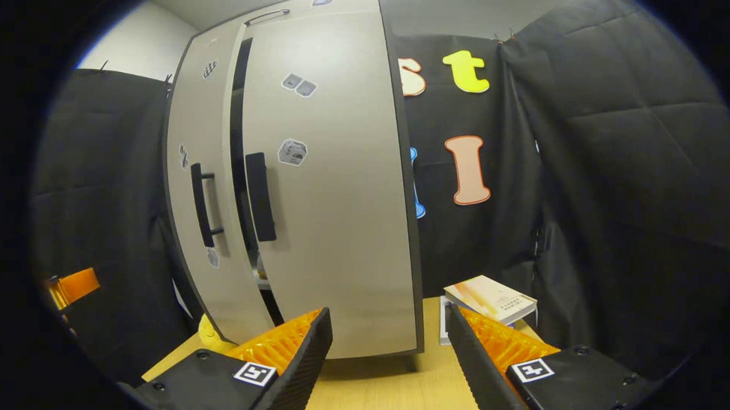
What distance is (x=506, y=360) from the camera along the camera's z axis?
0.067 m

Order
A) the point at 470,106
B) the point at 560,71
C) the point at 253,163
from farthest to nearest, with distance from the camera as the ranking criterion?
the point at 470,106, the point at 560,71, the point at 253,163

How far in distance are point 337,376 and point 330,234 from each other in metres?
0.427

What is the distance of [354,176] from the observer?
0.343 m

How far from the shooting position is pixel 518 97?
84.2cm

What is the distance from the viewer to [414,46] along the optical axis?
0.889 metres

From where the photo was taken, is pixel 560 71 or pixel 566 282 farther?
pixel 566 282

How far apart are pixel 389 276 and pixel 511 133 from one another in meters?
0.925

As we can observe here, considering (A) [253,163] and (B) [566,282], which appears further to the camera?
(B) [566,282]

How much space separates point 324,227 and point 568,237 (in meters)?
0.898

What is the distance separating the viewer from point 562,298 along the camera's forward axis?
2.040 feet

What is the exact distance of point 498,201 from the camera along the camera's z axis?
88.7 cm

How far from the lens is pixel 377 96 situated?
0.332m

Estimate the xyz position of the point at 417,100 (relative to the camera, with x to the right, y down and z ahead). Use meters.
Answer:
(0.202, -0.482, 0.864)

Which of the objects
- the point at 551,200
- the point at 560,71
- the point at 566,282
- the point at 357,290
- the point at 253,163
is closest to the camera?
the point at 253,163

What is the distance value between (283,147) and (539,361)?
1.196ft

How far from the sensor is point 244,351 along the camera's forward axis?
0.267 ft

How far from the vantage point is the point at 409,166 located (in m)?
0.355

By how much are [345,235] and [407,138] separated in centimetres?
19.1

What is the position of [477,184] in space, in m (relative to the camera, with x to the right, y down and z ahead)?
(0.443, -0.094, 0.871)

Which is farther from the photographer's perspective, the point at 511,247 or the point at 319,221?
the point at 511,247

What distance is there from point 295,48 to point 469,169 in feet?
2.567

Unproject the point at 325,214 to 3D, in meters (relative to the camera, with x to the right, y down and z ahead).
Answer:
(-0.057, 0.016, 0.344)
